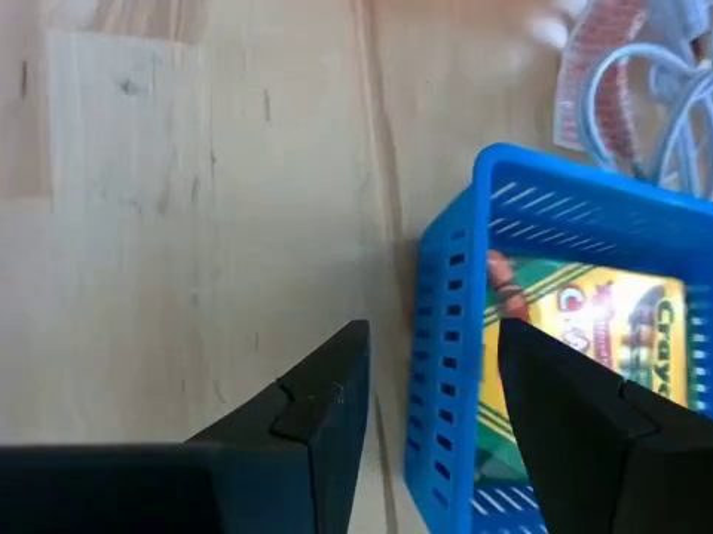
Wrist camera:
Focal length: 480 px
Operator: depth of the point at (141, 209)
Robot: Estimated at 14.5 cm.
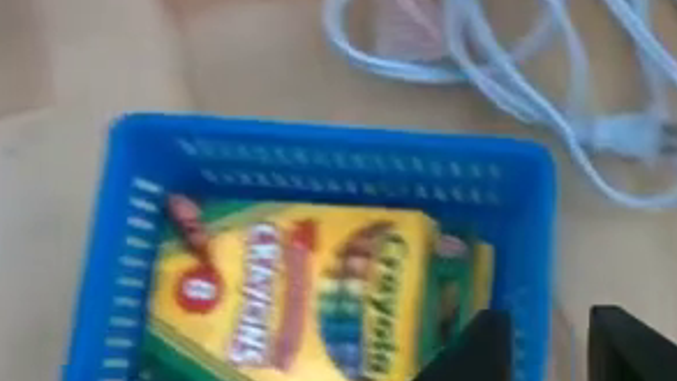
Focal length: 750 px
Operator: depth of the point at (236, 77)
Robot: Estimated at 34.0 cm.
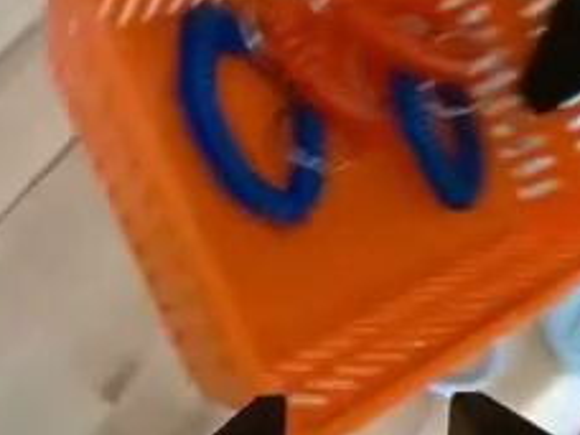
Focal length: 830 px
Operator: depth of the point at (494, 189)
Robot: Estimated at 26.0 cm.
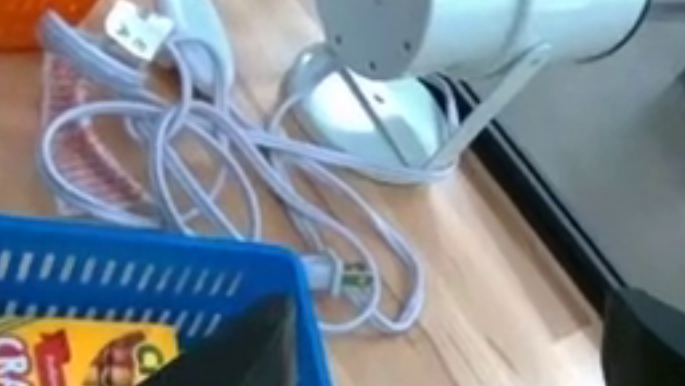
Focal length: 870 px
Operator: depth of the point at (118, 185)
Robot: Estimated at 37.5 cm.
